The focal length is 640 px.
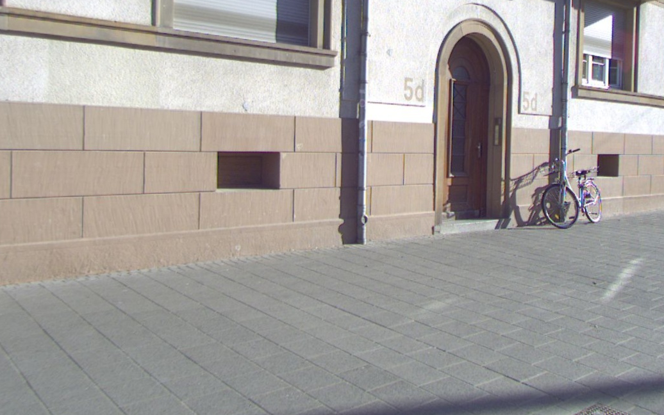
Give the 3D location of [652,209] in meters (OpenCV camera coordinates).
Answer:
(6.51, 0.04, 12.84)

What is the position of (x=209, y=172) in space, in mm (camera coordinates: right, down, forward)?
(-1307, -368, 6835)

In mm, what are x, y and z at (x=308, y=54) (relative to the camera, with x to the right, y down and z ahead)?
(-277, -1758, 7438)

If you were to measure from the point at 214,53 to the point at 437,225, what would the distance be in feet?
13.4

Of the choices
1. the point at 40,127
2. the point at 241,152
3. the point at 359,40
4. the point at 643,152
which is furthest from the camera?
the point at 643,152

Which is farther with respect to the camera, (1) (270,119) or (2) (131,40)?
(1) (270,119)

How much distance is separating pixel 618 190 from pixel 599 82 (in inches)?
80.9

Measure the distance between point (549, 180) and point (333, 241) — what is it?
476 centimetres

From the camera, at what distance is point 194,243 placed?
22.3 ft

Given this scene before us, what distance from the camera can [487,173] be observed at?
10206 mm

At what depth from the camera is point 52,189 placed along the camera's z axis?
19.4 feet

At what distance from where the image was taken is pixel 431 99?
8899mm

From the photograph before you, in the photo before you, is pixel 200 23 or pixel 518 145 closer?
pixel 200 23

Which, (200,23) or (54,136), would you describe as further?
(200,23)

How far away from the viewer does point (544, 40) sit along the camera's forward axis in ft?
34.1

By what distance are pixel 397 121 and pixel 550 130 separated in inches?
142

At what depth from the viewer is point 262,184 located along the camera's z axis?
7.57m

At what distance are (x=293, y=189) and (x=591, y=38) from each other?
7.33 meters

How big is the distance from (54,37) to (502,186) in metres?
6.91

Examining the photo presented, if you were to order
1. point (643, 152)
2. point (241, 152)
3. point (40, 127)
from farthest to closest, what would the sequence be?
point (643, 152)
point (241, 152)
point (40, 127)

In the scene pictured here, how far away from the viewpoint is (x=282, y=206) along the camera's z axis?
7.47 m

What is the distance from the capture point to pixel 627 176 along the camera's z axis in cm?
1240

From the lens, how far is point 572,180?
11.2 m
